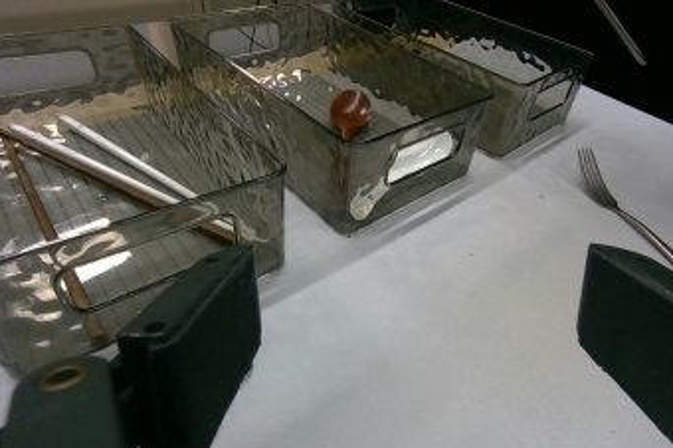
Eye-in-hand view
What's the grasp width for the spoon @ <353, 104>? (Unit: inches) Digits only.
1.4
